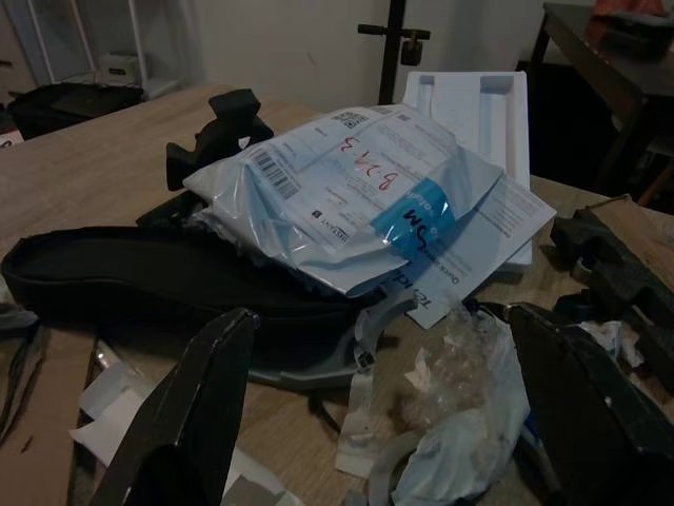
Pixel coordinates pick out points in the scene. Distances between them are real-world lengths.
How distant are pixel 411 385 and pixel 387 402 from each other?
25mm

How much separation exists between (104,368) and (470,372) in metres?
0.199

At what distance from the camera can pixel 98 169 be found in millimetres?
437

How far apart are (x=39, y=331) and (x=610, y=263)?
37.8 cm

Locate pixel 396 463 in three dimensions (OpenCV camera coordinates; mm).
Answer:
(24, 95, 196)

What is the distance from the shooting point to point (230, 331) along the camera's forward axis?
0.088 metres

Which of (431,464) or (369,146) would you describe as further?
(369,146)

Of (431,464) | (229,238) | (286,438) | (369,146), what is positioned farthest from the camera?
(369,146)

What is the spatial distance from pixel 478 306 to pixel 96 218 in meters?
0.317

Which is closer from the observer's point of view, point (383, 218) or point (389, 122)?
point (383, 218)

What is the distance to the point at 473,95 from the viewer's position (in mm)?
393

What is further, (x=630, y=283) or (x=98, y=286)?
(x=630, y=283)

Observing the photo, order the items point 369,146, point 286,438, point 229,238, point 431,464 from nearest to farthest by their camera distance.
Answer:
1. point 431,464
2. point 286,438
3. point 229,238
4. point 369,146

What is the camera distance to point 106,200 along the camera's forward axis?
390mm

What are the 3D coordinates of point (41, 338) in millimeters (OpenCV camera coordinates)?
(-178, 50, 255)

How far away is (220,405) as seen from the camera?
0.080 m

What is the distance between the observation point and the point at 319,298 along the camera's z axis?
242 millimetres

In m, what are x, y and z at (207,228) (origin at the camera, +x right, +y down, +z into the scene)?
(-0.089, -0.017, 0.286)

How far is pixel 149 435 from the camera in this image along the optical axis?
0.064 m

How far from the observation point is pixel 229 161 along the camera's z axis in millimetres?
291

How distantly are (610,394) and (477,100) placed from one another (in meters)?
0.366

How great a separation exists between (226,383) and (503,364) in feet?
0.562

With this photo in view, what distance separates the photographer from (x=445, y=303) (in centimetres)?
29.9
